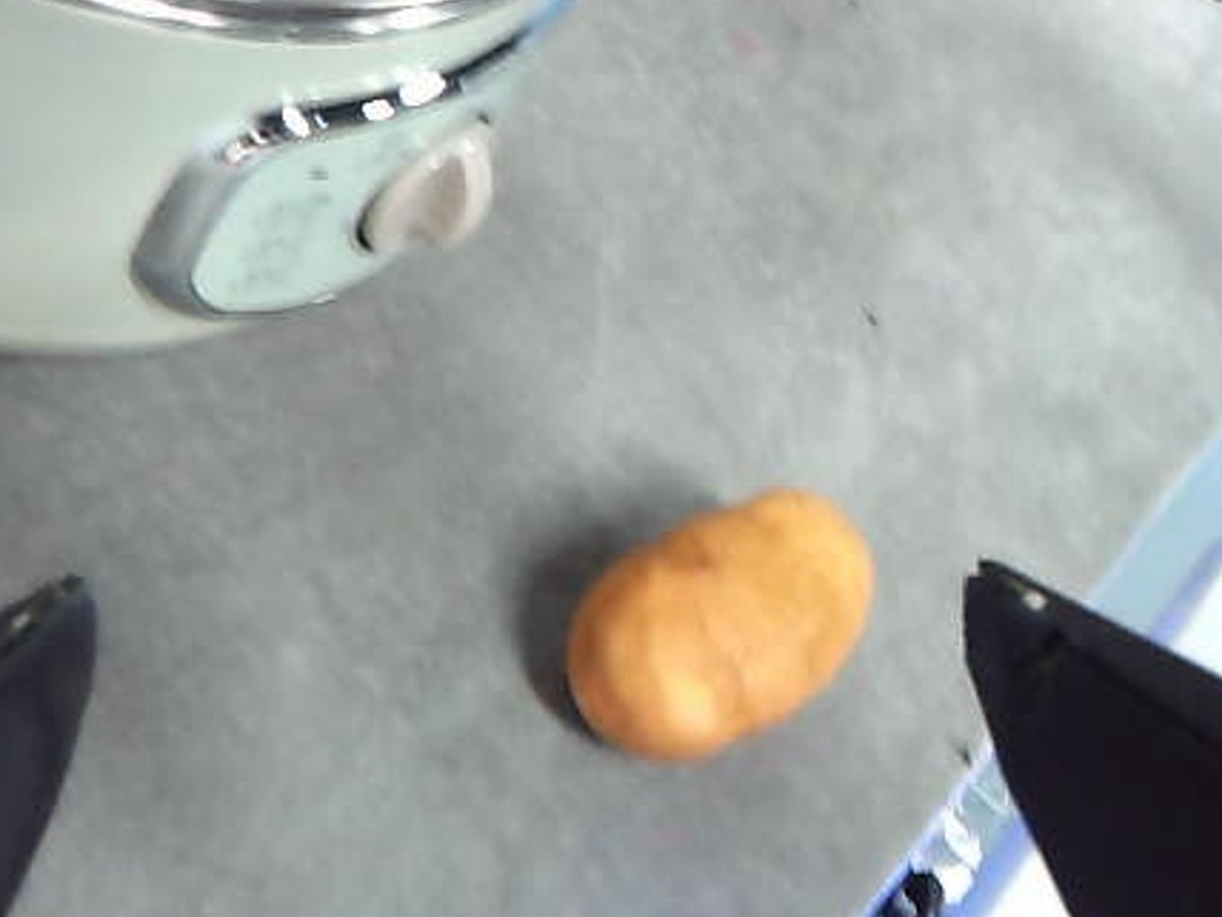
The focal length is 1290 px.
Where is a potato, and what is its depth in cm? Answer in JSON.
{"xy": [723, 621], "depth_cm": 33.2}
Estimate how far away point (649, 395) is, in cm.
41.9
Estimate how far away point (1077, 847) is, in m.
0.11
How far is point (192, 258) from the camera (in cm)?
26.8
